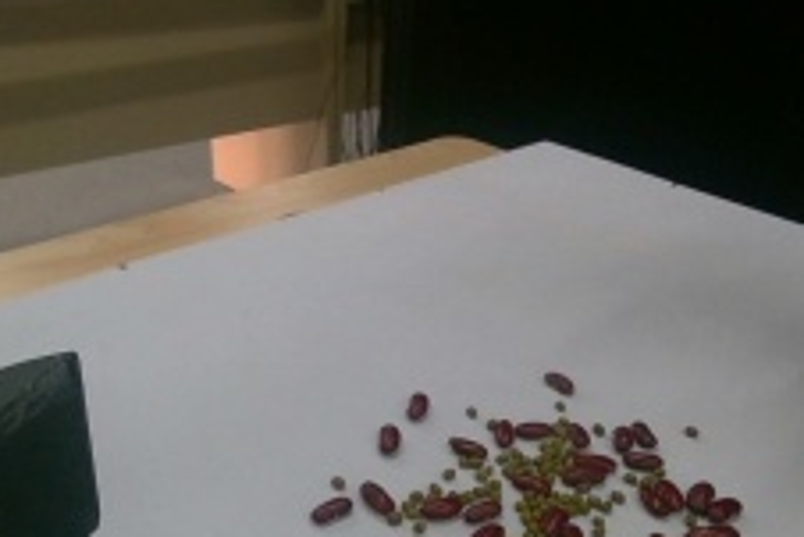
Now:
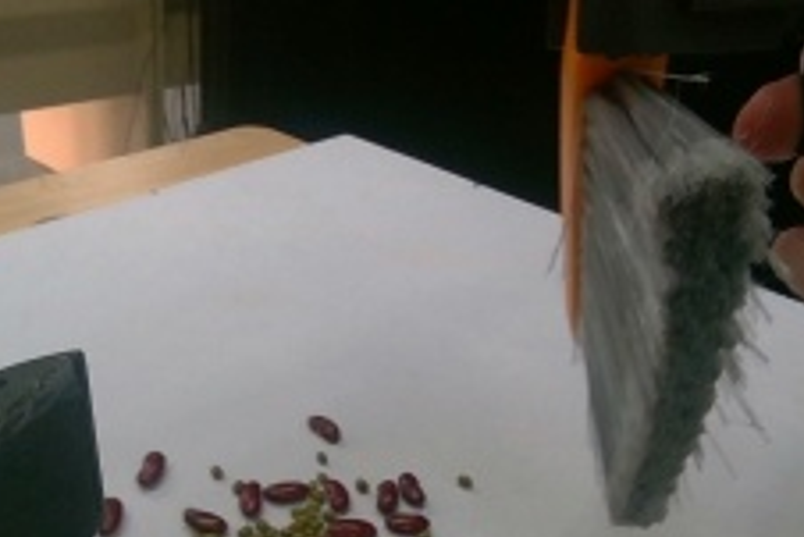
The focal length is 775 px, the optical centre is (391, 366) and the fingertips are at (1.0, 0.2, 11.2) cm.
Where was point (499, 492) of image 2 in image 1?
[725, 442]
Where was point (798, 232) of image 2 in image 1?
out of view
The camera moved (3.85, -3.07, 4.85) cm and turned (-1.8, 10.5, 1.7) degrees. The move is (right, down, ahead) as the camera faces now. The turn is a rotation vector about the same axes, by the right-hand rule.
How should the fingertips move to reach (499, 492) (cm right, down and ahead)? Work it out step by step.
Match in image 1: (725, 442)
Lens distortion: small
With the camera's turn undone = (725, 442) rotated by (1.8, -10.5, -1.7) degrees = (568, 406)
Shift in y = 406 - 492 = -86 px
Pixels from centre = 406 - 366 = 40 px
Depth = (focal length * move down - pixels from centre * move ahead) / shift = (775 * (-3.07) - 40 * 4.85) / (-86) = (-2379.25 - 194) / (-86) = -2573.25 / (-86) = 29.9 cm
Right of the camera = (x - centre x) * depth / focal length = (499 - 391) * 29.9 / 775 = 4.2 cm
Down from the camera = (y - centre y) * depth / focal length = (492 - 366) * 29.9 / 775 = 4.9 cm
From the fingertips = (right, down, depth) - fingertips = (4.2, 4.9, 29.9) - (1.0, 0.2, 11.2) = (3.2, 4.7, 18.7) cm
Between the fingers? no
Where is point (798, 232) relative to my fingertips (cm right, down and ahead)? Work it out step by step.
Match in image 1: out of view, so can't triangulate
Depth: about 22.0 cm
Right of the camera = (x - centre x) * depth / focal length = (798 - 391) * 22.0 / 775 = 11.6 cm
Down from the camera = (y - centre y) * depth / focal length = (232 - 366) * 22.0 / 775 = -3.8 cm
From the fingertips = (right, down, depth) - fingertips = (11.6, -3.8, 22.0) - (1.0, 0.2, 11.2) = (10.6, -4.0, 10.8) cm
Between the fingers? no
